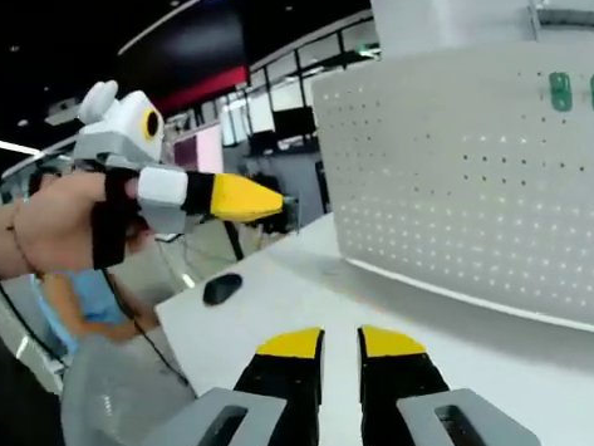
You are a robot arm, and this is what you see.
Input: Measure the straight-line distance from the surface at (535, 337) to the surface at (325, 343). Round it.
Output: 31 cm
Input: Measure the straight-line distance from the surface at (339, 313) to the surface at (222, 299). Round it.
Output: 24 cm
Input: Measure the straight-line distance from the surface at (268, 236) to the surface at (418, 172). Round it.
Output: 243 cm
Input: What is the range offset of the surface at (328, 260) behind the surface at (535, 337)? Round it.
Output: 35 cm
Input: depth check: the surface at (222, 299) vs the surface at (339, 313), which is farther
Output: The surface at (222, 299)
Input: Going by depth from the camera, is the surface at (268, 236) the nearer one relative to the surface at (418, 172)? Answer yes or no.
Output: No
